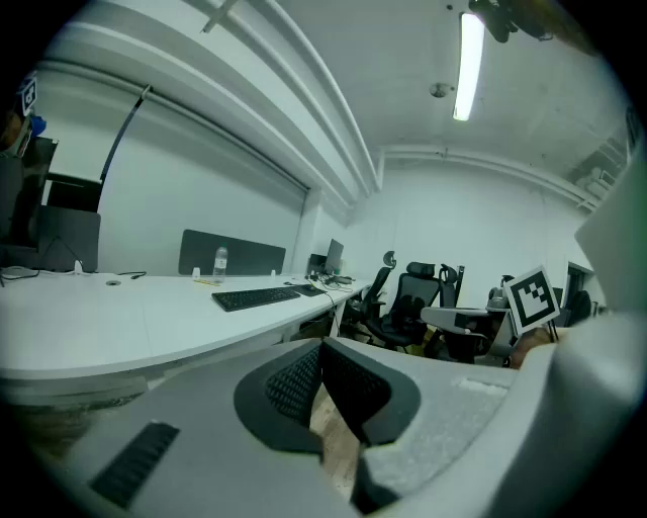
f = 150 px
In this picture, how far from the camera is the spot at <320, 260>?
1868 mm
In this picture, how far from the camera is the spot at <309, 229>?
1757 mm
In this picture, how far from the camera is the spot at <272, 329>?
479 mm
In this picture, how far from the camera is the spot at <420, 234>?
2094 mm
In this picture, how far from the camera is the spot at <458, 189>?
1802 mm
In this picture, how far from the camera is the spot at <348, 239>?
2614 mm
